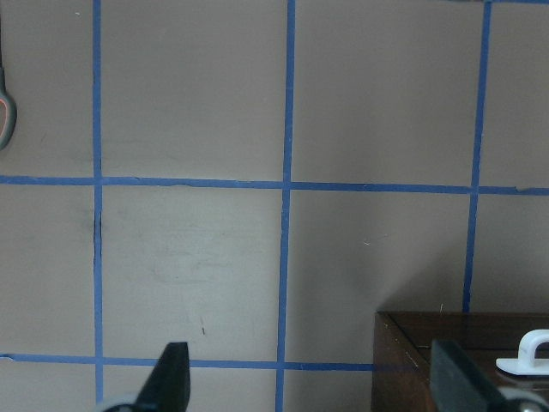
Point <513, 139> lies at roughly 50 cm from the camera.
Compared with point <467, 356>, point <352, 248> is farther from the lens by 38 cm.
In this image, the depth of point <457, 222> is roughly 51 cm.
Measured in 3D, the distance from point <352, 248> to point <467, 356> is 39 cm.
